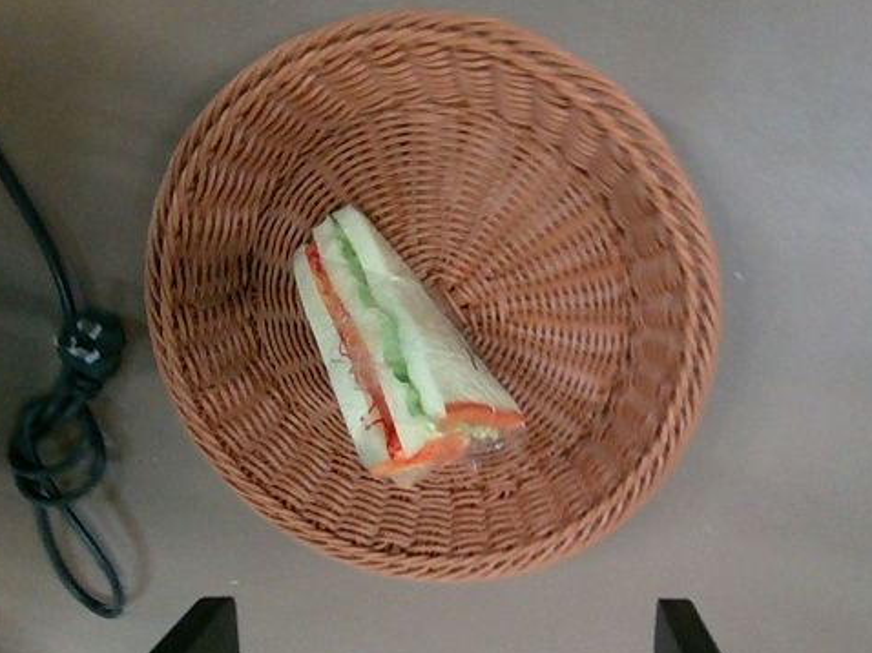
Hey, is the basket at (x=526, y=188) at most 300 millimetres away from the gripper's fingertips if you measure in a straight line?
Yes

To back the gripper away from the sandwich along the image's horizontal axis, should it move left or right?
Right

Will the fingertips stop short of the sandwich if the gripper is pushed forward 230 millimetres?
No

